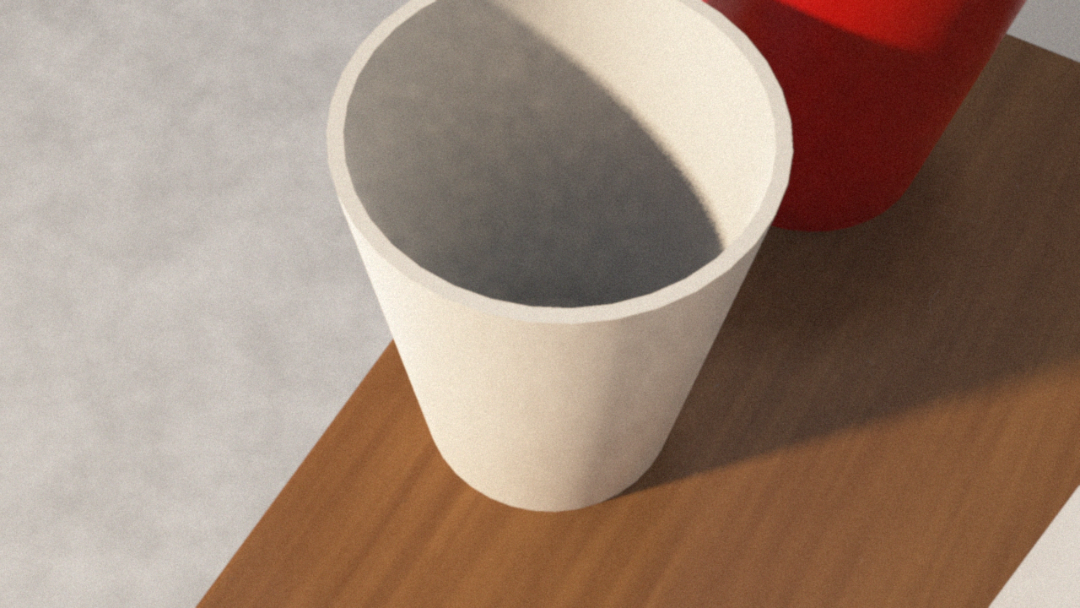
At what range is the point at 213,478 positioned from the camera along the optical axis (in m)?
1.260

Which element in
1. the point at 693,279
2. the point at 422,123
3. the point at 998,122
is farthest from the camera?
the point at 998,122

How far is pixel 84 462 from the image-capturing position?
1.266 metres

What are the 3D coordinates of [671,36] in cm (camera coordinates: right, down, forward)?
(2.6, -5.3, 28.7)

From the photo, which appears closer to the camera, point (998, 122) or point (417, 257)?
point (417, 257)

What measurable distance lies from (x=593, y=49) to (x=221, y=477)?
1.024 metres

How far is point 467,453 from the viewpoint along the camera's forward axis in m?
0.313

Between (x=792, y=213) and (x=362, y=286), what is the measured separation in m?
1.028

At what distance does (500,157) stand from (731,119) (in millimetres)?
58

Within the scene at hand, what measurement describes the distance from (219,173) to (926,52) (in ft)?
3.951

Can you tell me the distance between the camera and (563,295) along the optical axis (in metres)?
0.358

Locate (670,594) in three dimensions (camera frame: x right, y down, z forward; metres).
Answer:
(0.029, 0.064, 0.321)

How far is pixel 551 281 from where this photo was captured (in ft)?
1.162

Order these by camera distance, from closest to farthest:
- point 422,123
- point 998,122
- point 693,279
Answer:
point 693,279, point 422,123, point 998,122

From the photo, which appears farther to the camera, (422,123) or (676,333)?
(422,123)

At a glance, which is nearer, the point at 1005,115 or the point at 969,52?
the point at 969,52

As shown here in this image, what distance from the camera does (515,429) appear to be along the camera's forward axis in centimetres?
28.7

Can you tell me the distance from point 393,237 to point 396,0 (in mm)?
1314

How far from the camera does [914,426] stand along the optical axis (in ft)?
1.132

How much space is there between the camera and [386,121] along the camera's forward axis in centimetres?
28.5

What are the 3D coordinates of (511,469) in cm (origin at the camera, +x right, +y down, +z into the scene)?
(-0.6, 3.5, 31.0)

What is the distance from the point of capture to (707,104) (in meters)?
0.290

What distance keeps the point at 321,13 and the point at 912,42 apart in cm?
132.0
